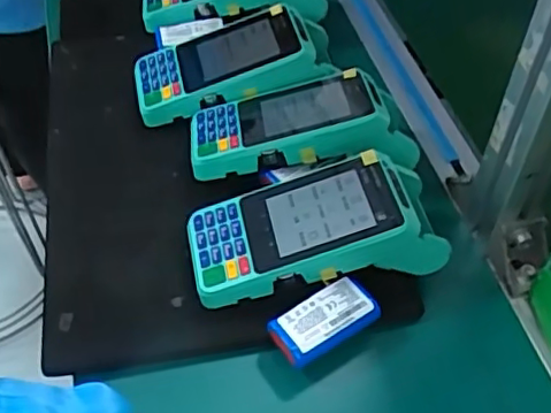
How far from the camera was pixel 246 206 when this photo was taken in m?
0.47

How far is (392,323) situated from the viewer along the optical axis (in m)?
0.45

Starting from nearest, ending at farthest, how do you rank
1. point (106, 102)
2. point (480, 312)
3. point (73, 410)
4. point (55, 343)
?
point (73, 410), point (55, 343), point (480, 312), point (106, 102)

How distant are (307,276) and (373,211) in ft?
0.20

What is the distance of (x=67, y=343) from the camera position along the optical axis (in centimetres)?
42.5

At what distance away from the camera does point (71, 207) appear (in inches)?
19.74

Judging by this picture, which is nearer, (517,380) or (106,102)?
(517,380)

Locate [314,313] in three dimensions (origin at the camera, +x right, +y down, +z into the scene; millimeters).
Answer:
(25, 68, 422)

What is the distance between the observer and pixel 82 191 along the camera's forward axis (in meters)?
0.51

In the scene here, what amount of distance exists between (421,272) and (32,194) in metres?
1.09

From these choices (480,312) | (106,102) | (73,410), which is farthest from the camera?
(106,102)

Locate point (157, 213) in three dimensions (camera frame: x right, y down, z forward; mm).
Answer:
(-87, 5, 497)

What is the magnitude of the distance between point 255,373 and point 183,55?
0.28 metres

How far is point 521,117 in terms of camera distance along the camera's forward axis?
400 millimetres

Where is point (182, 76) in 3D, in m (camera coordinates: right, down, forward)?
(-0.081, -0.113, 0.590)

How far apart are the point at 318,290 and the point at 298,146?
11.1cm

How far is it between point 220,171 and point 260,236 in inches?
3.02

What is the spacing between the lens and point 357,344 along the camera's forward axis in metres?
0.44

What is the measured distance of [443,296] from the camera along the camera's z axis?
47.2 centimetres

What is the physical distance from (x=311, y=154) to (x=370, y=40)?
16.8cm

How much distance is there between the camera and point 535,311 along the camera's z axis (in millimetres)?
451

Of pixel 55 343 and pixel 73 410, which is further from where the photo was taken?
pixel 55 343

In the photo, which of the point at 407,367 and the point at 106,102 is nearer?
the point at 407,367
